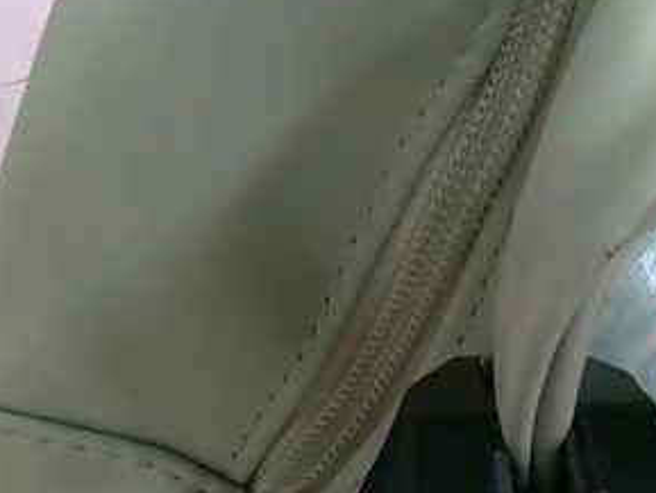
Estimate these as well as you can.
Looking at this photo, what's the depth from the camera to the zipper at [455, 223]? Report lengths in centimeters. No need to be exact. It's about 9 cm away.
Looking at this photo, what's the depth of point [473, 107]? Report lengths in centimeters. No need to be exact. It's about 9 cm away.
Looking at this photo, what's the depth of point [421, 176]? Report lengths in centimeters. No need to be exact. It's about 10 cm away.
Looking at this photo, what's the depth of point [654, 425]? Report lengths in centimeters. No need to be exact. It's about 7 cm away.
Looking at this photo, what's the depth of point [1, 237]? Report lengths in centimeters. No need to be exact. It's about 12 cm away.
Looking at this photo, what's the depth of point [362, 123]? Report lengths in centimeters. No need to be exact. It's about 10 cm away.
